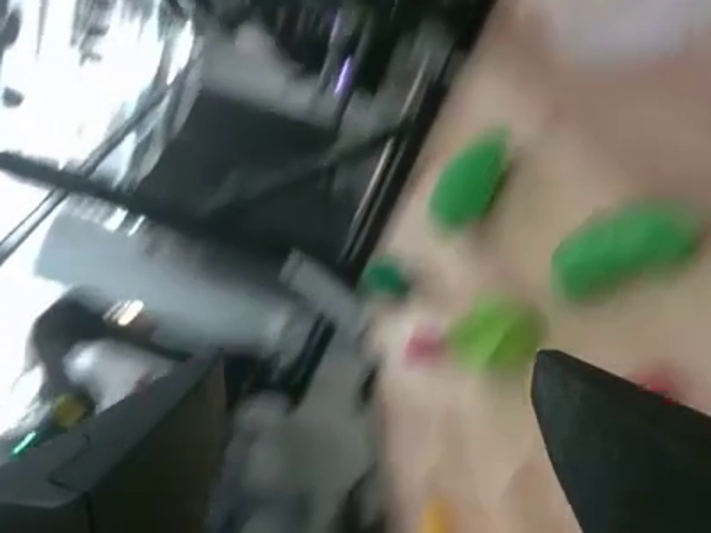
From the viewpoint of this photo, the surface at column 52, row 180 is 28.7 inches away.
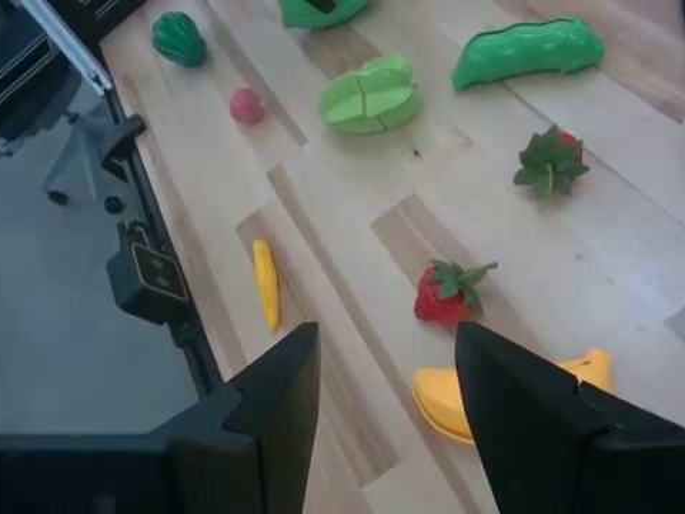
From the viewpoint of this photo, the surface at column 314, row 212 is 13.5 inches away.
